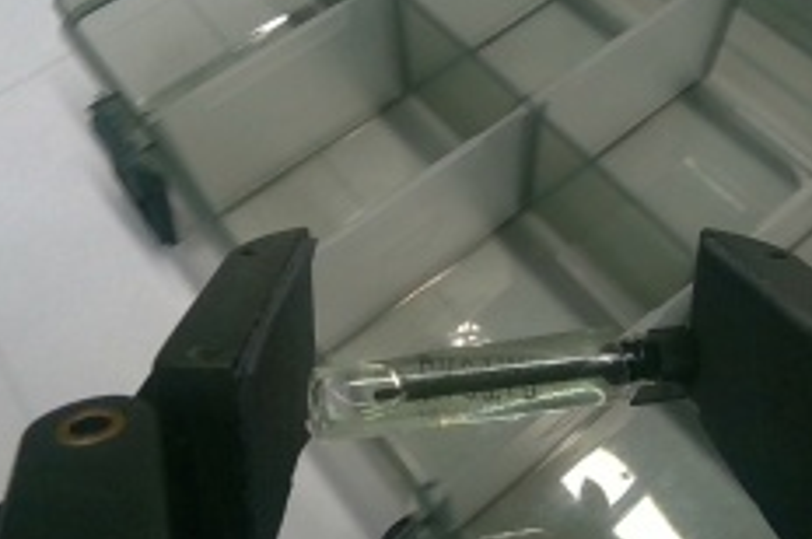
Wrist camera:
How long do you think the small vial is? About 0.038 m.
